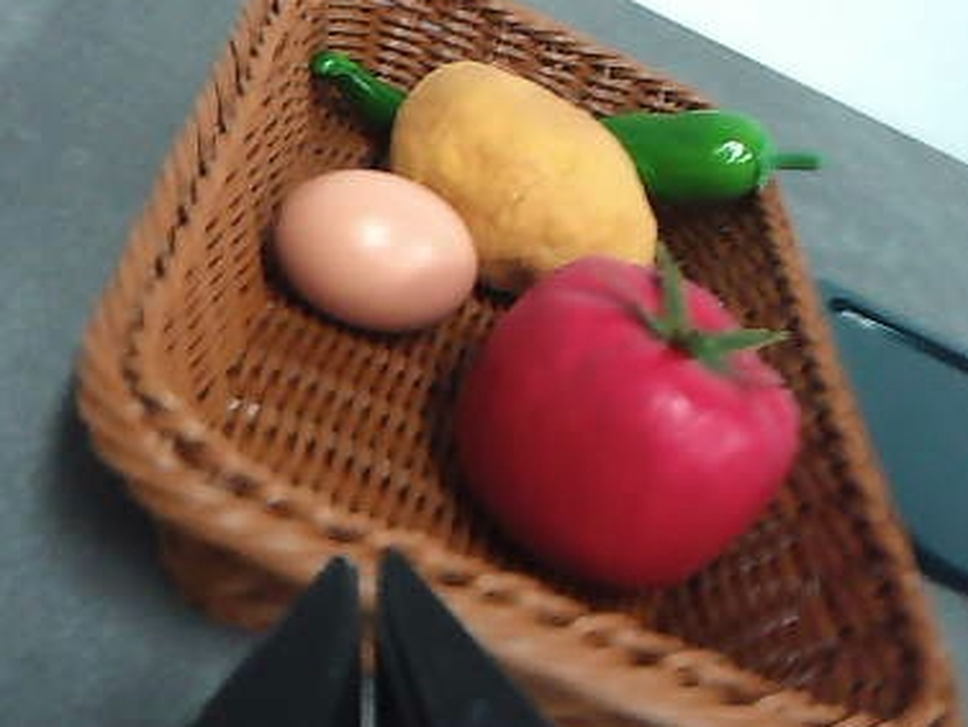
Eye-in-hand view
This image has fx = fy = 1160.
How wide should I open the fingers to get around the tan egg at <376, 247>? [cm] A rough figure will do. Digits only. 6
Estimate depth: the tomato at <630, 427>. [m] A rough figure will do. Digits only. 0.26
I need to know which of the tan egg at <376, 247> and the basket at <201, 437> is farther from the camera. tan egg
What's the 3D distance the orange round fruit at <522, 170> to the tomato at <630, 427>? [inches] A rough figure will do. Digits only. 4
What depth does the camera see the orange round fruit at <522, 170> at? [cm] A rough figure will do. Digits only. 34
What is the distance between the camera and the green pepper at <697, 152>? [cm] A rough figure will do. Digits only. 40
